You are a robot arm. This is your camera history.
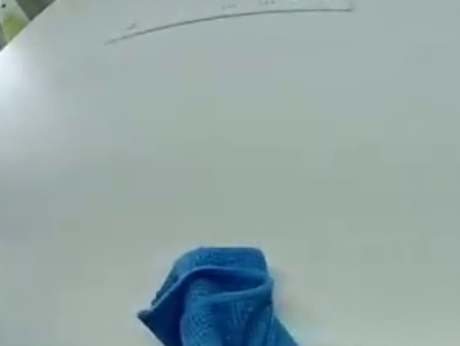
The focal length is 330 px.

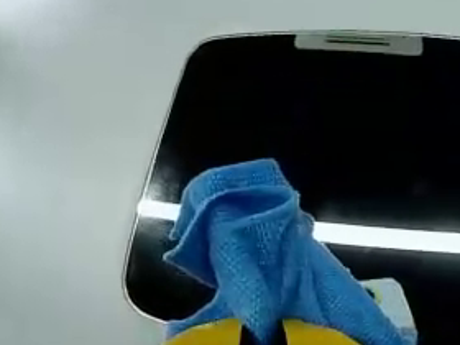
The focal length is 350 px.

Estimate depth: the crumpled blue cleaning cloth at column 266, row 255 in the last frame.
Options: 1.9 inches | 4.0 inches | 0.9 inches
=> 4.0 inches
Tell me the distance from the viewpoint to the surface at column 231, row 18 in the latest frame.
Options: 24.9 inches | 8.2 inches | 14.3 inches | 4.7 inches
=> 8.2 inches
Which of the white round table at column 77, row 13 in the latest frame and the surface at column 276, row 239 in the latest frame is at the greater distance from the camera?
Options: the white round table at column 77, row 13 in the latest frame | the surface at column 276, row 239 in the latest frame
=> the white round table at column 77, row 13 in the latest frame
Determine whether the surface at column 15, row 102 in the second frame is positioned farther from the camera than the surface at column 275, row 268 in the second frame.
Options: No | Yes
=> Yes
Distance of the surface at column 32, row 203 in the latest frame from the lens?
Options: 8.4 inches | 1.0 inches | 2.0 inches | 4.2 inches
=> 8.4 inches
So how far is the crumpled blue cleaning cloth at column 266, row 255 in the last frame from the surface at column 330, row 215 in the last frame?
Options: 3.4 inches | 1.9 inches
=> 1.9 inches
